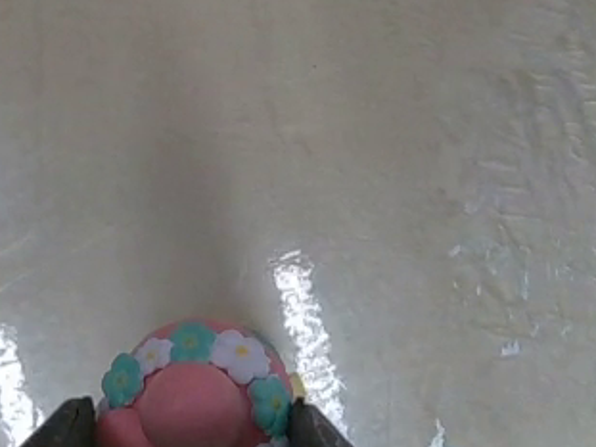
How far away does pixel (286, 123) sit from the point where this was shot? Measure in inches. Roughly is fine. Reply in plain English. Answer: Pixel (286, 123) sits 8in from the camera.
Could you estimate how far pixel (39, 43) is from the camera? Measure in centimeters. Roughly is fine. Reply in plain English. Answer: Pixel (39, 43) sits 20cm from the camera.
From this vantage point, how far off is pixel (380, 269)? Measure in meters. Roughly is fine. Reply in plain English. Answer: The estimated depth of pixel (380, 269) from the camera is 0.21m.
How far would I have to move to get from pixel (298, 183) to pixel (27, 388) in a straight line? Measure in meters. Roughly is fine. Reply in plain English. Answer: The estimated distance from pixel (27, 388) to pixel (298, 183) is 0.09m.
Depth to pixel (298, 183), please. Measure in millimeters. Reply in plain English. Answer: In this image, the depth of pixel (298, 183) is roughly 205mm.
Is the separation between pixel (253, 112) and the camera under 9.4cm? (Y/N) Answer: N
